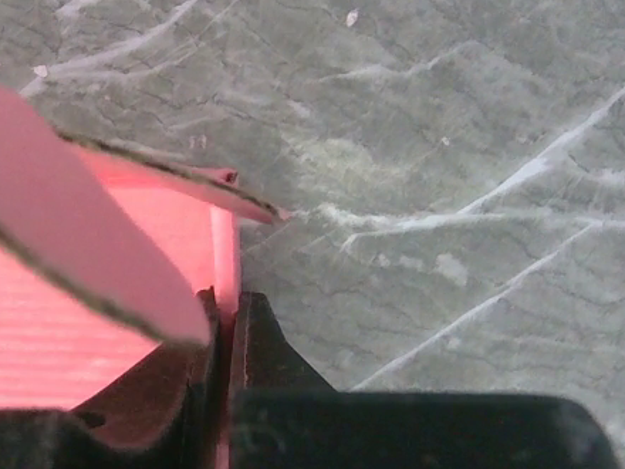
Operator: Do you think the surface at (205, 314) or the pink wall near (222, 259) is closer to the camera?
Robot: the surface at (205, 314)
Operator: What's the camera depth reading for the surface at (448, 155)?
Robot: 5.7 inches
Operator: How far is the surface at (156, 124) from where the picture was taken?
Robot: 5.7 inches
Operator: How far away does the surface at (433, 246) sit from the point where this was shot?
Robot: 5.9 inches
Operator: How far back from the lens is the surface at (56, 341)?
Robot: 6.0 inches
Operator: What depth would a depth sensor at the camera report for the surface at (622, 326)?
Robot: 6.0 inches
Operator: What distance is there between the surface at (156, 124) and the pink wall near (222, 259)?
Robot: 1.4 inches
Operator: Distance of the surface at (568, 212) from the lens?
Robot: 5.7 inches
